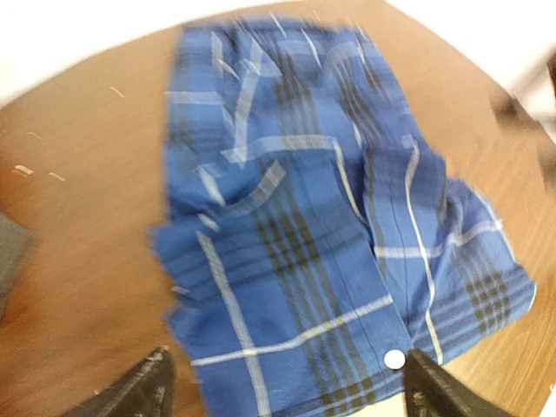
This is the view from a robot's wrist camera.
**What depth would a depth sensor at the camera report for the white button at pixel (395, 358)?
(A) 79 mm
(B) 38 mm
(C) 162 mm**
(C) 162 mm

**Depth estimate for the surface at (118, 52), please.
(A) 320 mm
(B) 200 mm**
(A) 320 mm

**For the blue cloth at pixel (321, 226) and the surface at (231, 377), which is farther from the camera?
(A) the surface at (231, 377)
(B) the blue cloth at pixel (321, 226)**
(B) the blue cloth at pixel (321, 226)

**From where this photo was taken, how far away is the surface at (175, 120)?
(A) 413 mm
(B) 250 mm**
(B) 250 mm

**Which one's nearer, the surface at (283, 74) or the surface at (424, 211)?
(A) the surface at (283, 74)
(B) the surface at (424, 211)**
(B) the surface at (424, 211)

